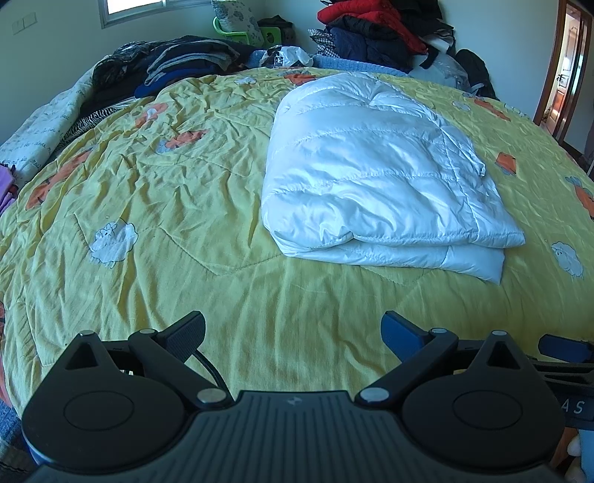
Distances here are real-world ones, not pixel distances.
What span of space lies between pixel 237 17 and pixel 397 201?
2272 millimetres

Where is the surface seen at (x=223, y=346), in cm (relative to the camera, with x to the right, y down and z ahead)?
(-5.3, 7.5, 19.6)

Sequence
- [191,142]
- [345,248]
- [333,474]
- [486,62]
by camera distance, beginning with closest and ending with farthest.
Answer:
1. [333,474]
2. [345,248]
3. [191,142]
4. [486,62]

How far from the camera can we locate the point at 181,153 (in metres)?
0.378

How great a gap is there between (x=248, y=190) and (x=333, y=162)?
0.124 m

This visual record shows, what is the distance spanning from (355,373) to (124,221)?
28.7 centimetres

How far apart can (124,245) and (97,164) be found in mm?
265

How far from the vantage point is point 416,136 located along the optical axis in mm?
243

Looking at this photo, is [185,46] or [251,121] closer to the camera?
[251,121]

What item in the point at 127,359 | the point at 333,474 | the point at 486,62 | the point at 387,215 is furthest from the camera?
the point at 486,62

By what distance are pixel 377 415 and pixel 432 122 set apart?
0.324 meters

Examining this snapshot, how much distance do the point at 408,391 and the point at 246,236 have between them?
22.3 centimetres

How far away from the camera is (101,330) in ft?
0.640

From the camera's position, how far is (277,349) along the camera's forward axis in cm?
19.6

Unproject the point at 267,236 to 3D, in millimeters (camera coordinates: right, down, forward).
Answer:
(-26, -10, 266)

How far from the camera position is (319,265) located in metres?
0.244

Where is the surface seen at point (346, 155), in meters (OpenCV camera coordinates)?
(0.045, -0.078, 0.225)

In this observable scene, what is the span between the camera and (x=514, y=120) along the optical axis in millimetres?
566

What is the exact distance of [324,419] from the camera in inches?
2.03

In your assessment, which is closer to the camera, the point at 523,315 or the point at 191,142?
the point at 523,315

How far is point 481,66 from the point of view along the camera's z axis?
51.34 inches

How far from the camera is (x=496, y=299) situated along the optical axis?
213mm

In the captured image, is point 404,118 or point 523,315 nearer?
point 523,315
